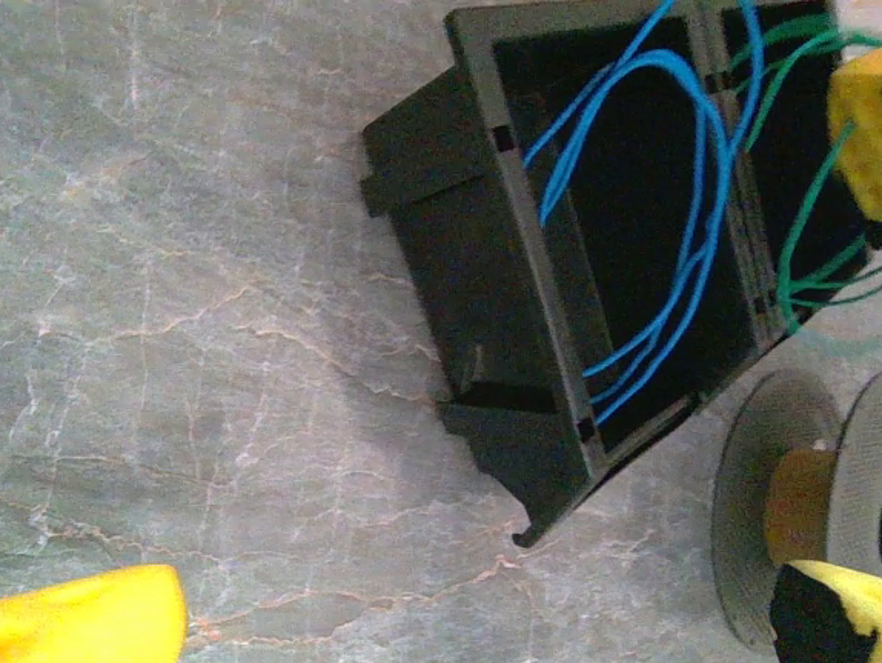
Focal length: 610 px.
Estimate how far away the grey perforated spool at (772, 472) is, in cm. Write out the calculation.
Physical span ≈ 18.2 cm
Edges: (727, 618), (803, 373)
Apparent span = √((803 - 727)² + (618 - 373)²) = 257 px
Distance = focal length × physical span / apparent span = 610 × 18.2 / 257 = 43.2 cm
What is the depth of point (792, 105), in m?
0.312
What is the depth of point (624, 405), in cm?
28.3
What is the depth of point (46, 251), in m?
0.170
